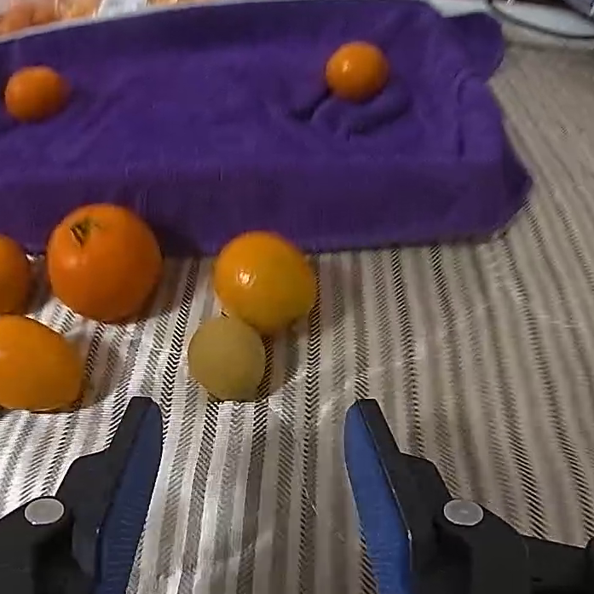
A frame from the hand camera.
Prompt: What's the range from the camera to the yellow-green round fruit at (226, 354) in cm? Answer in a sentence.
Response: The estimated depth of the yellow-green round fruit at (226, 354) from the camera is 15.6 cm.

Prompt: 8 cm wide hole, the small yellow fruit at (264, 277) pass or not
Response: yes

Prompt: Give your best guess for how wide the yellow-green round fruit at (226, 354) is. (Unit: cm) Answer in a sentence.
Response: The yellow-green round fruit at (226, 354) has a width of 2.4 cm.

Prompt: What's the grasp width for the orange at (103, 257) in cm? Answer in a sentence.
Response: Width-wise, the orange at (103, 257) comes in at 4.2 cm.

